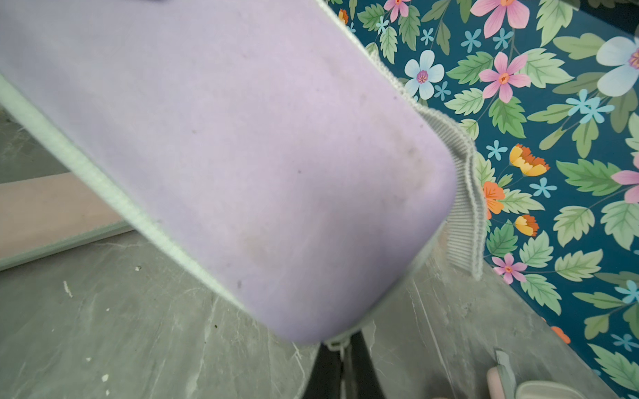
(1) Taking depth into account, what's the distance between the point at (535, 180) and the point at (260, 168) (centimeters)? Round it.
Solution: 47 cm
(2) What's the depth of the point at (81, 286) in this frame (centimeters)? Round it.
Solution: 25 cm
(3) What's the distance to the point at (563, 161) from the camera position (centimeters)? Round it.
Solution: 32 cm
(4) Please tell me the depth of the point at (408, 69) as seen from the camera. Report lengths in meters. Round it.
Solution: 0.47 m
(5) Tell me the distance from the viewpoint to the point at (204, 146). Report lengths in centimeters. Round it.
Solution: 7 cm
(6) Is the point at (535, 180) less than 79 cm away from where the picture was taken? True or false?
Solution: true
